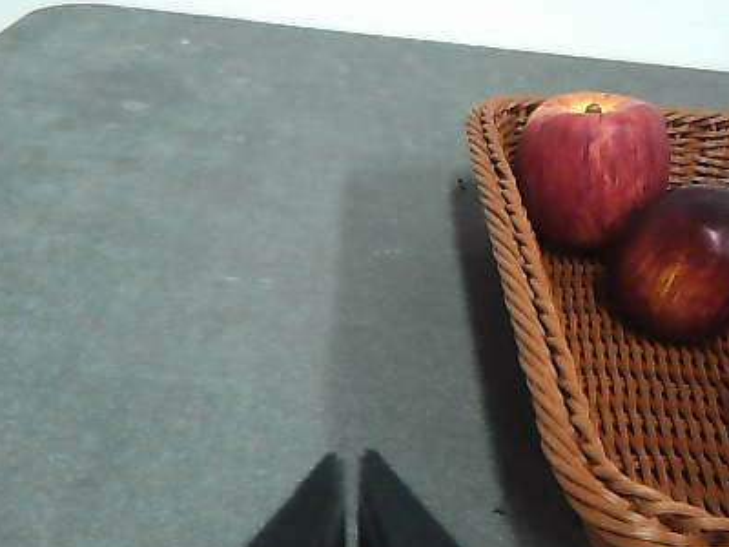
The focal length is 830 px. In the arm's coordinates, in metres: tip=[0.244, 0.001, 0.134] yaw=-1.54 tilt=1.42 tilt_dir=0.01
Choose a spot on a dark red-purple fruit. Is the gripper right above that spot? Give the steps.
Dark red-purple fruit: pixel (695, 261)
Where the gripper would land: below the image
Error right in the image ≈ 0.135 m
Error up in the image ≈ 0.186 m
Image right, in the arm's axes = (cos(yaw), sin(yaw)) = (cos(-1.54), sin(-1.54)) = (0.031, -1.000)
Image up, in the arm's axes = (-sin(yaw), cos(yaw)) = (1.000, 0.031)
Move = error right × image right + error up × image up = 0.135 × (0.031, -1.000) + 0.186 × (1.000, 0.031) = (0.190, -0.129) m
New position = tip + move = (0.244, 0.001) + (0.190, -0.129) = (0.434, -0.128) m
Length of the move = √(0.190² + (-0.129)²) = 0.230 m
Lined up (within 0.02 m)? 0.230 ≥ 0.02, so no
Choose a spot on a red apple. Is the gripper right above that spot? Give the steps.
Red apple: pixel (595, 163)
Where the gripper would land: below the image
Error right in the image ≈ 0.110 m
Error up in the image ≈ 0.247 m
Image right, in the arm's axes = (cos(yaw), sin(yaw)) = (cos(-1.54), sin(-1.54)) = (0.031, -1.000)
Image up, in the arm's axes = (-sin(yaw), cos(yaw)) = (1.000, 0.031)
Move = error right × image right + error up × image up = 0.110 × (0.031, -1.000) + 0.247 × (1.000, 0.031) = (0.250, -0.102) m
New position = tip + move = (0.244, 0.001) + (0.250, -0.102) = (0.494, -0.101) m
Length of the move = √(0.250² + (-0.102)²) = 0.270 m
Lined up (within 0.02 m)? 0.270 ≥ 0.02, so no
